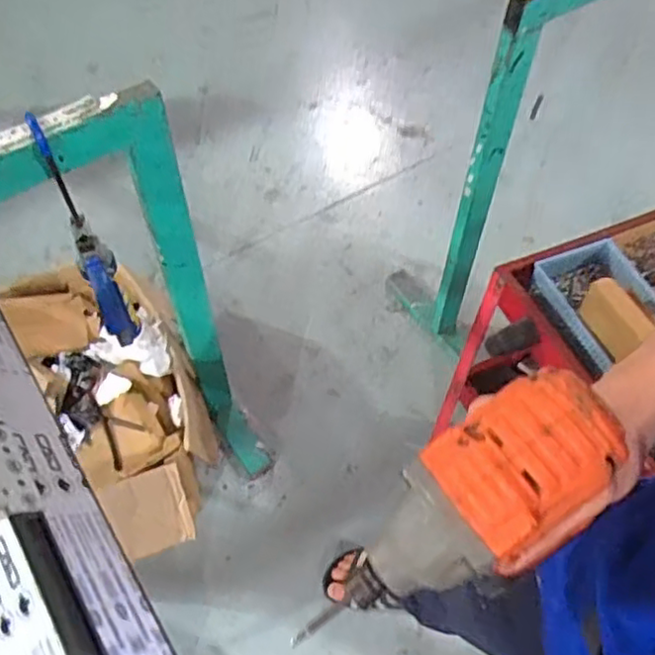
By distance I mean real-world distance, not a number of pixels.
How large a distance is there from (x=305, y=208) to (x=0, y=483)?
1.610m

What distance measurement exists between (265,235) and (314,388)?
0.550 meters

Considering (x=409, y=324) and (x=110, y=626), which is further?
(x=409, y=324)

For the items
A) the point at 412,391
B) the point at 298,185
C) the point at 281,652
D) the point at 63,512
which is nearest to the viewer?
the point at 63,512

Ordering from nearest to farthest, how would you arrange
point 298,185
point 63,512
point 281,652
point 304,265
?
point 63,512 < point 281,652 < point 304,265 < point 298,185

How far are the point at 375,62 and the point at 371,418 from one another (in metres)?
1.405

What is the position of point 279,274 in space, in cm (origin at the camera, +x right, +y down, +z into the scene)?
(-12.9, -14.3, 179.4)

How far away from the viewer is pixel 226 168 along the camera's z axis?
2.008m

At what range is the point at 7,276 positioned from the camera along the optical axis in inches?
66.30

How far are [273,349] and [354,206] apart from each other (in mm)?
594

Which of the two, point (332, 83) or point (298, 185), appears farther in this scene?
point (332, 83)

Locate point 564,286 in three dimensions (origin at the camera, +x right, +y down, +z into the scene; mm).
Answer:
(338, -59, 949)

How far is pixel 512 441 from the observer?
29.1 cm

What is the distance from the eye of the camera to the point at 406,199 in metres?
1.963

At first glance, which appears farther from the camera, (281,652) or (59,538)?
(281,652)

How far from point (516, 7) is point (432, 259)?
90.2 cm

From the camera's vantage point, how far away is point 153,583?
1.277m

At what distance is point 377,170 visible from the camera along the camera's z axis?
2121mm

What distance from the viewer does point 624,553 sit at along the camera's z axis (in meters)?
0.430

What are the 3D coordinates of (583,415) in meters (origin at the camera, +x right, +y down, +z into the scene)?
(0.110, 0.038, 0.285)

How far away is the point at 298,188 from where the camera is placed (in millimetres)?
2027

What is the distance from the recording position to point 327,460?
1477 millimetres

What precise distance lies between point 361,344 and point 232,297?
1.164 feet
